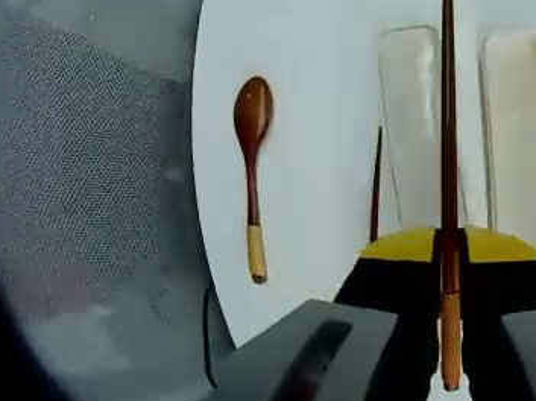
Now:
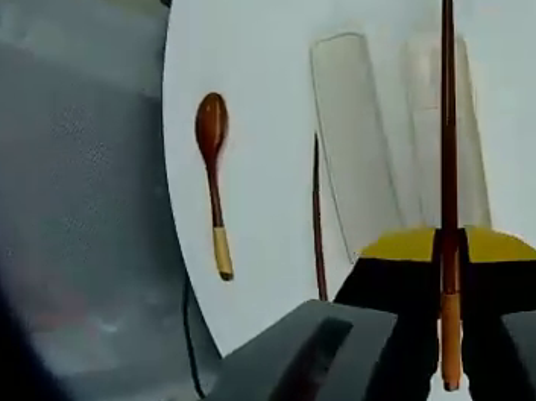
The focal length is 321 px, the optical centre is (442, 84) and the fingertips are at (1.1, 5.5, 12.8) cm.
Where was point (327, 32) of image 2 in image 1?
[394, 23]
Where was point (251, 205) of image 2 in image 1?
[293, 204]
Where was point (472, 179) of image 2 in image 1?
out of view
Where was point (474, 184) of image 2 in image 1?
out of view
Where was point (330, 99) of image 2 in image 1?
[397, 92]
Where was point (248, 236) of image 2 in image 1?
[286, 237]
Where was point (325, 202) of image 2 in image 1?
[385, 205]
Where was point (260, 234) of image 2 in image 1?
[301, 236]
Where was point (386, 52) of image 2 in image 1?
[464, 47]
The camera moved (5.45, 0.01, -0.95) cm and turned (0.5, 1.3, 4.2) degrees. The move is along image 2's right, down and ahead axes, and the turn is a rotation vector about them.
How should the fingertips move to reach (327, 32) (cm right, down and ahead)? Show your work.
Same point in image 1: (394, 23)
Lens distortion: too large to triangulate
Depth ≈ 28.3 cm
Right of the camera ≈ -10.7 cm
Down from the camera ≈ -4.8 cm
From the fingertips = (right, down, depth) - fingertips = (-10.7, -4.8, 28.3) - (1.1, 5.5, 12.8) = (-11.8, -10.3, 15.5) cm
Is that point where the fingertips would close? no
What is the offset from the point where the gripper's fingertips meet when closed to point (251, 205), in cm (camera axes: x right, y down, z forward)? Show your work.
Same point in image 1: (293, 204)
Lens distortion: too large to triangulate
Depth ≈ 23.6 cm
Right of the camera ≈ -17.1 cm
Down from the camera ≈ 10.9 cm
From the fingertips = (right, down, depth) - fingertips = (-17.1, 10.9, 23.6) - (1.1, 5.5, 12.8) = (-18.2, 5.4, 10.8) cm
Is that point where the fingertips would close? no
